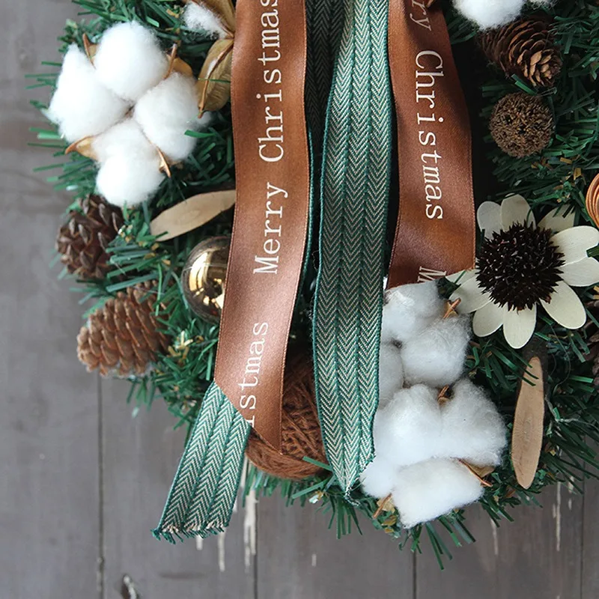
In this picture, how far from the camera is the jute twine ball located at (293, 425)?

Its depth is about 551 millimeters.

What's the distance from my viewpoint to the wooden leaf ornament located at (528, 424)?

Approximately 548 millimeters.

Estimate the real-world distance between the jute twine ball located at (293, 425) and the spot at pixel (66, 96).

My estimate is 218 millimeters.

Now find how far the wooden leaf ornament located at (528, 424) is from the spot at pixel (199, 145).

Just about 235 millimeters.

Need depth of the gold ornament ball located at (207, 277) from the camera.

That's 559 millimeters.

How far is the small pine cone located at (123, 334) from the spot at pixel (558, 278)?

Straight line: 249 millimeters.

